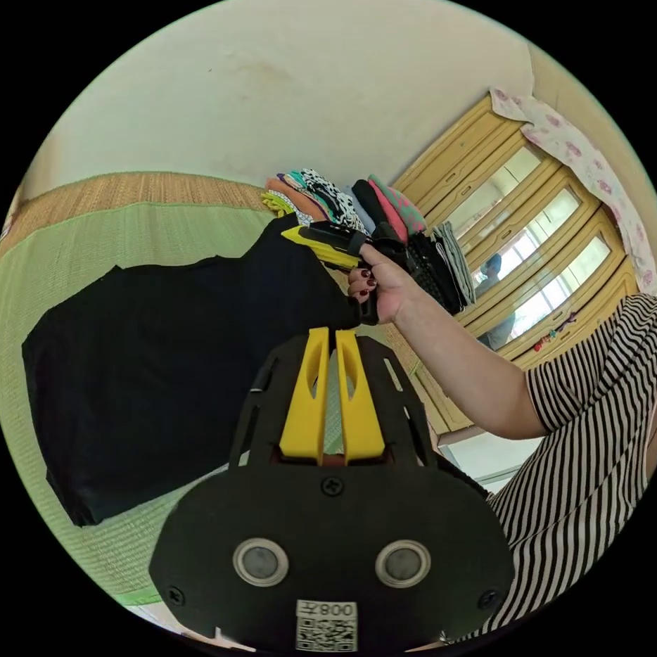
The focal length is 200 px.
The estimated depth of the spot at pixel [252, 169] from the camera is 672mm.
Between the spot at pixel [179, 277] and the spot at pixel [402, 201], the one closer to the camera is the spot at pixel [179, 277].
Of the spot at pixel [481, 448] and the spot at pixel [174, 383], the one farther from the camera is the spot at pixel [481, 448].
In this image, the depth of the spot at pixel [271, 167] is roughly 712mm.
